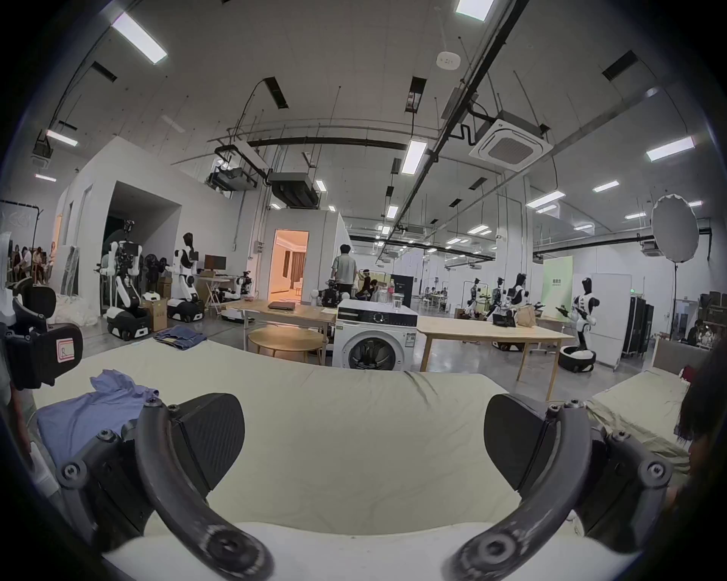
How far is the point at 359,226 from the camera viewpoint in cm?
895.8

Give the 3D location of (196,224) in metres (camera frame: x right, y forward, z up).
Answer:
(-4.143, 4.129, 1.655)

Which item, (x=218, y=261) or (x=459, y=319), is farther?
(x=218, y=261)

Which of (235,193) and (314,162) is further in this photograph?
(314,162)

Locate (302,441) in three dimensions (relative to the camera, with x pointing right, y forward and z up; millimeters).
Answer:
(-173, 500, -429)

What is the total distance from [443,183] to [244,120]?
7329 mm

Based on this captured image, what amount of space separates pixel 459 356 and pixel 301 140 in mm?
4961

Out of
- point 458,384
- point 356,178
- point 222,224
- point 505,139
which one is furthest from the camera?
point 356,178

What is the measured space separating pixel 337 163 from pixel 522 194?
6.600 m

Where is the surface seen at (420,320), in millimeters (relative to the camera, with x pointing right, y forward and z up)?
(520, 1919, -277)

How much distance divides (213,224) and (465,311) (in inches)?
306.61

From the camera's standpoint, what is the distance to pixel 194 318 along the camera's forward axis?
118.52 inches

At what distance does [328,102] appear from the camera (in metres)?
3.901

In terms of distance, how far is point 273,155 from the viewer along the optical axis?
520.8 centimetres

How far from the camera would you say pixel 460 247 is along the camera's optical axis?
800.7 cm

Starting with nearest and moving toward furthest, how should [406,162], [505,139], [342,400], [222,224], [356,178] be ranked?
[342,400] < [505,139] < [406,162] < [222,224] < [356,178]

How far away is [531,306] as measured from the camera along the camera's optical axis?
2.039 meters

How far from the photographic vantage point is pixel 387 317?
4.948ft

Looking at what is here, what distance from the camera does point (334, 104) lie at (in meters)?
3.968

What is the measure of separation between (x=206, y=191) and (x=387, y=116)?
16.483ft

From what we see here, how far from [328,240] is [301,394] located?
609.1cm

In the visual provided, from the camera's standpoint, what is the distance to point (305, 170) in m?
7.340

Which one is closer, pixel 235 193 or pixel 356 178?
pixel 235 193
